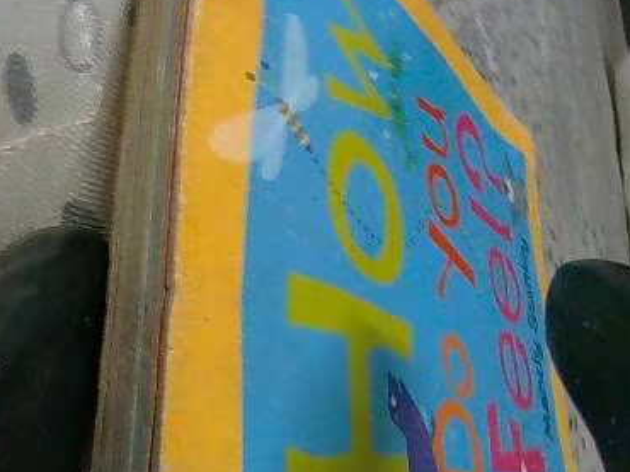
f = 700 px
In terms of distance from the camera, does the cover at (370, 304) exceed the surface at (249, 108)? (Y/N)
Y.
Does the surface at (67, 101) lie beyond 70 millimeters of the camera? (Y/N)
Y.
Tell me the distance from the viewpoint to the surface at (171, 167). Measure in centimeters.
9.1 centimeters.
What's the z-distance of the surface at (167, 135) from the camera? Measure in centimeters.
9.3 centimeters.
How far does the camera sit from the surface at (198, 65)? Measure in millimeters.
99 millimeters.
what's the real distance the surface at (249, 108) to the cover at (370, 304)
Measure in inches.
1.7 inches.
